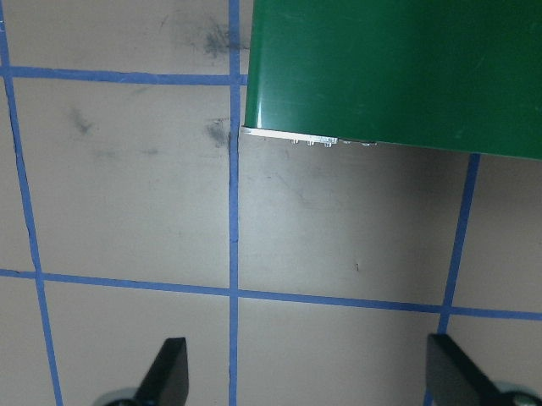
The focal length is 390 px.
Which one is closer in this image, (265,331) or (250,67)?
(250,67)

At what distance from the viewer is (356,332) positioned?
458 mm

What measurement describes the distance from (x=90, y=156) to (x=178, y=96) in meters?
0.122

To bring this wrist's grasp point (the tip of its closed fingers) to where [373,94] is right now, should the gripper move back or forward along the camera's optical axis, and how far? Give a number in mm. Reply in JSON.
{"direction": "forward", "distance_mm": 148}

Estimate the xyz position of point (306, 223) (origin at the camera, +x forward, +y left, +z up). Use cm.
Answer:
(42.6, -3.5, -2.3)

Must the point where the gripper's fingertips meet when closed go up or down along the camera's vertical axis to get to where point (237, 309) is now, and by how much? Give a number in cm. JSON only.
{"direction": "down", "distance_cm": 6.8}

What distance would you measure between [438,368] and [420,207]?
0.294 meters

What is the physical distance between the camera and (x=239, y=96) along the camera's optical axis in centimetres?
39.4

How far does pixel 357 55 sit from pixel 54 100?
31.7 centimetres

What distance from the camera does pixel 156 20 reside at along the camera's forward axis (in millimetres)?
381

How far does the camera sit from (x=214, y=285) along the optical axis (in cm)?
45.9

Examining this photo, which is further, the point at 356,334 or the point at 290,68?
the point at 356,334

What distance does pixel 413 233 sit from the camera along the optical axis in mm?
417

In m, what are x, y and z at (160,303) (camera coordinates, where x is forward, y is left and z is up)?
(0.473, 0.138, -0.122)

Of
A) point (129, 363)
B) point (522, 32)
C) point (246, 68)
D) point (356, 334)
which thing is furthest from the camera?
point (129, 363)

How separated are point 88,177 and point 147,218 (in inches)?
3.11

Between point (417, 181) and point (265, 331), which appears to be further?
point (265, 331)

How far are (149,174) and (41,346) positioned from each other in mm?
289

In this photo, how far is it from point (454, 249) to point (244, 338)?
10.33 inches

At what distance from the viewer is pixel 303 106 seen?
0.314 metres

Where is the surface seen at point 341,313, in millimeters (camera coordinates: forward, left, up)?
(453, -77, -129)

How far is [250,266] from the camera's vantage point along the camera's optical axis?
0.447 m

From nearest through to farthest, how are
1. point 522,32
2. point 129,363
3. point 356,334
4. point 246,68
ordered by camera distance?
point 522,32, point 246,68, point 356,334, point 129,363

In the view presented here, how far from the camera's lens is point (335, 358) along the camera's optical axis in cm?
47.1

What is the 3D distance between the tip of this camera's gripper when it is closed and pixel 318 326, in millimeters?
316

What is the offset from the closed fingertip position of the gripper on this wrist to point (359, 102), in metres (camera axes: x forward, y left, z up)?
(0.150, -0.055, 0.138)

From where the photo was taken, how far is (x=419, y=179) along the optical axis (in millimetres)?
400
